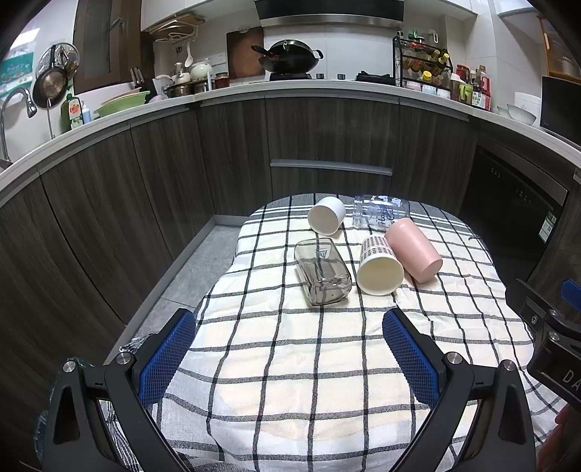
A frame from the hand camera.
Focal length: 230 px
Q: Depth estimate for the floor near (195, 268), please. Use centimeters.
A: 111.8 cm
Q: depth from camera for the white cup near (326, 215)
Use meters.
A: 0.448 m
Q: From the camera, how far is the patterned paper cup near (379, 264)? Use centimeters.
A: 31.4 cm
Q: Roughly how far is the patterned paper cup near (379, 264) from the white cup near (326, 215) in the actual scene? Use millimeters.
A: 168 mm
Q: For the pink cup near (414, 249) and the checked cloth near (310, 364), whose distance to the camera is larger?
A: the pink cup
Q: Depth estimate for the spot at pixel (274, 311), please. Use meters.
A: 0.320 m
